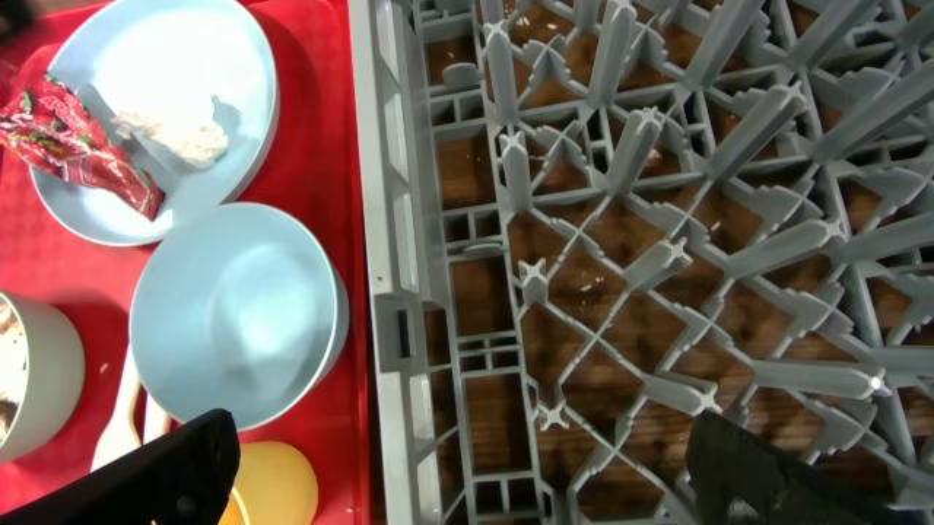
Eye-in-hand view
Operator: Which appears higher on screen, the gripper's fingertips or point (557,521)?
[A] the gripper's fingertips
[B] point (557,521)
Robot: A
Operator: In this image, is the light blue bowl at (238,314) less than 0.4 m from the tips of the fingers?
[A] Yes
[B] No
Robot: A
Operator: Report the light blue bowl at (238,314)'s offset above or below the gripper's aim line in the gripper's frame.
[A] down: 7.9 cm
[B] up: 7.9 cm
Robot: A
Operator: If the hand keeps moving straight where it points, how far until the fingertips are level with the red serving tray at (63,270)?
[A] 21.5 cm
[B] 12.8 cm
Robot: A
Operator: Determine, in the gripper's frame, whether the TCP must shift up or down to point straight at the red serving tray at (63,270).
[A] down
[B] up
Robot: A
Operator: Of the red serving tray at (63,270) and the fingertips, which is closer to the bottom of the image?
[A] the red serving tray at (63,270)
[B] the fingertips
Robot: B
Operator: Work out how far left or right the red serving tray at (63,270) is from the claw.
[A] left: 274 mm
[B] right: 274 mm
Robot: A
